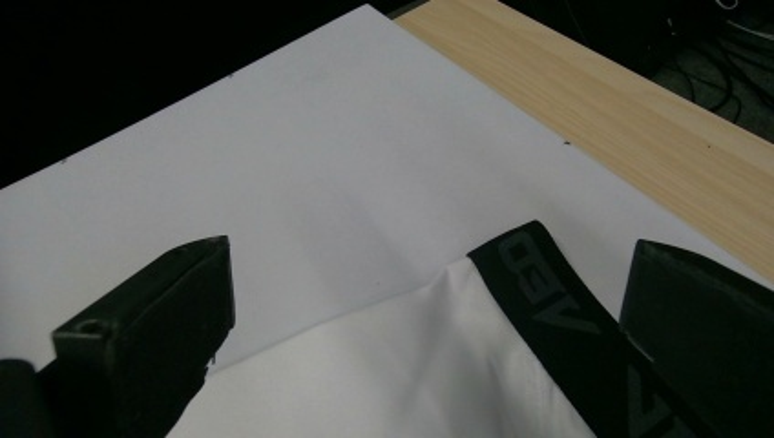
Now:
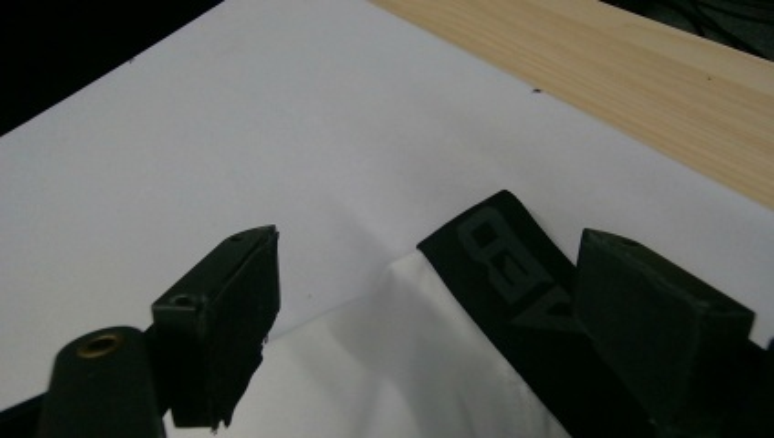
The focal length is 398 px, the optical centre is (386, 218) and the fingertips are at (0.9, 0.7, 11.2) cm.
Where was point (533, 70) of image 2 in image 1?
[566, 122]
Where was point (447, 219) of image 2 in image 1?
[491, 237]
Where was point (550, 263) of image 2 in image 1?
[565, 278]
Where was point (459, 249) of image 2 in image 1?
[498, 260]
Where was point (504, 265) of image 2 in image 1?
[531, 276]
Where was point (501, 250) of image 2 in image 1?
[529, 265]
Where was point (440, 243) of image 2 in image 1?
[485, 254]
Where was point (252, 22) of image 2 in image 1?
[335, 55]
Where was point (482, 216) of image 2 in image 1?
[518, 237]
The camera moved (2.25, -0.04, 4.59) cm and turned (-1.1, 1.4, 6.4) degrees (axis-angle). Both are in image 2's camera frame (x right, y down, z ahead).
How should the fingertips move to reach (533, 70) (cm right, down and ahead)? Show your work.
Same point in image 1: (566, 122)
Lens distortion: small
With the camera's turn undone = (566, 122) rotated by (1.1, -1.4, -6.4) degrees = (543, 96)
Shift in y = 96 - 70 = 26 px
Pixels from centre = 96 - 218 = -122 px
Depth = (focal length * move down - pixels from centre * move ahead) / shift = (398 * (-0.04) - (-122) * 4.59) / 26 = (-15.92 - (-559.98)) / 26 = 544.06 / 26 = 20.9 cm
Right of the camera ~ 7.8 cm
Down from the camera ~ -7.9 cm
Offset = (right, down, depth) - fingertips = (7.8, -7.9, 20.9) - (0.9, 0.7, 11.2) = (6.9, -8.6, 9.7) cm
Between the fingers? no
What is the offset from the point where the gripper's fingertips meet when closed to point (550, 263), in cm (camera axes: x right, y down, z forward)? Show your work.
Same point in image 1: (565, 278)
Lens distortion: small
With the camera's turn undone = (565, 278) rotated by (1.1, -1.4, -6.4) degrees = (558, 250)
Shift in y = 250 - 263 = -13 px
Pixels from centre = 250 - 218 = 32 px
Depth = (focal length * move down - pixels from centre * move ahead) / shift = (398 * (-0.04) - 32 * 4.59) / (-13) = (-15.92 - 146.88) / (-13) = -162.8 / (-13) = 12.5 cm
Right of the camera = (x - centre x) * depth / focal length = (550 - 386) * 12.5 / 398 = 5.2 cm
Down from the camera = (y - centre y) * depth / focal length = (263 - 218) * 12.5 / 398 = 1.4 cm
Offset = (right, down, depth) - fingertips = (5.2, 1.4, 12.5) - (0.9, 0.7, 11.2) = (4.3, 0.7, 1.3) cm
Between the fingers? maybe
